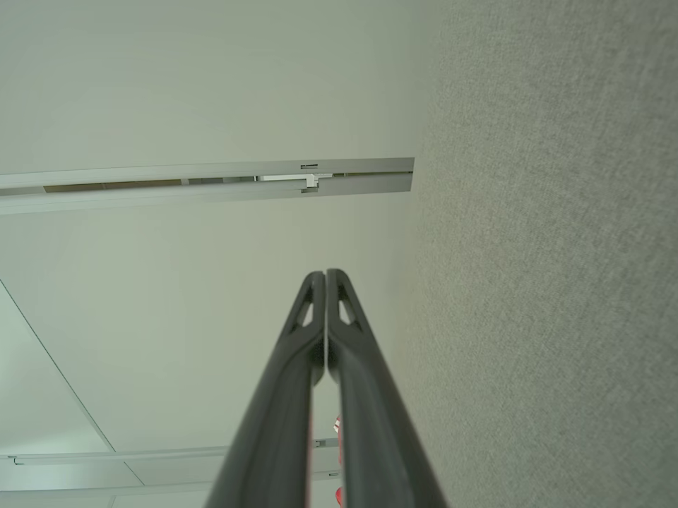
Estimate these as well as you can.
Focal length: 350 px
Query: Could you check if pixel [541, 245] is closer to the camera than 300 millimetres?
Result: Yep
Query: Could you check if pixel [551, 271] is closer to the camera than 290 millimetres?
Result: Yep
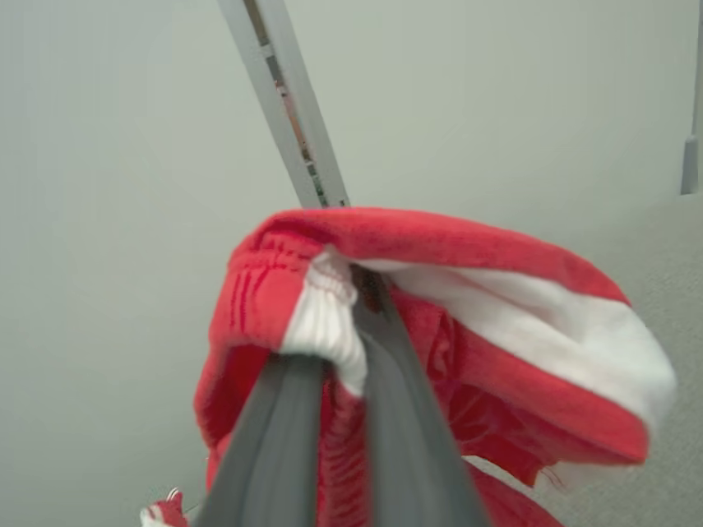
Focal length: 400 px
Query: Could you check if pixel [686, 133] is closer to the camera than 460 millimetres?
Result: Nope
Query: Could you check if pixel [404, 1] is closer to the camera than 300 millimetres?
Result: Nope
